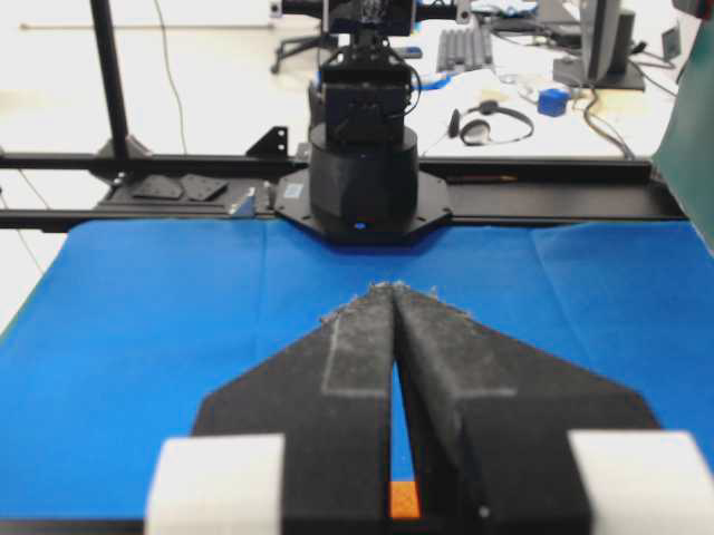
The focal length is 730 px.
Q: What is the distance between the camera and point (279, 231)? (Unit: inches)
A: 30
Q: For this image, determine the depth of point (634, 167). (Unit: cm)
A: 86
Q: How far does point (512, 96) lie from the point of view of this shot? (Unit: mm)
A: 1224
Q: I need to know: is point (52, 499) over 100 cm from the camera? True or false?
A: false
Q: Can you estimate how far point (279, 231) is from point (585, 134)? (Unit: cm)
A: 55
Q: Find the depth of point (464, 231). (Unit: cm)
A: 77
